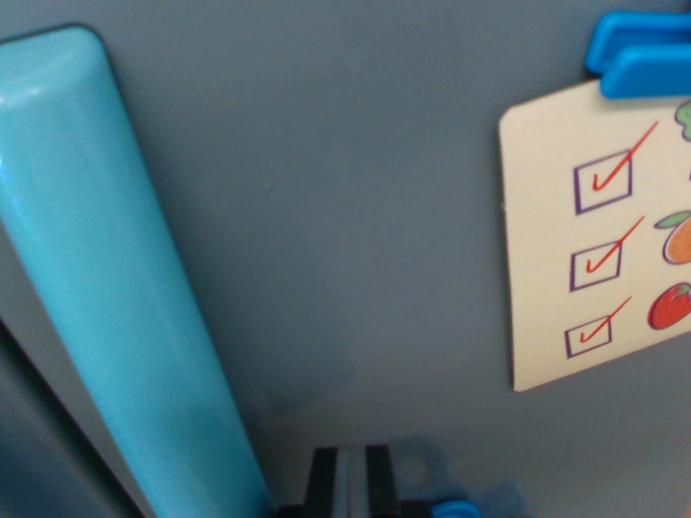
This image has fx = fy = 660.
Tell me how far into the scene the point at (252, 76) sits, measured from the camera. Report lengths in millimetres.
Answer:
194 millimeters
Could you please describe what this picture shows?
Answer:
A close view of a grey surface with a long light-blue bar on the left, a cream card with ticked boxes and food drawings under a blue clip on the right, and dark gripper fingers at the bottom.
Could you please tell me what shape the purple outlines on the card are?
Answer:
Roughly square boxes
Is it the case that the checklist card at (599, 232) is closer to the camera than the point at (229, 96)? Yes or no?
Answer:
no
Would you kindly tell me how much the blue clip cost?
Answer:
I'm afraid the photo can't tell me what the clip cost.
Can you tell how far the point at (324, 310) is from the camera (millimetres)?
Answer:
259 millimeters
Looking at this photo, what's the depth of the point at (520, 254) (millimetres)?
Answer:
260 millimeters
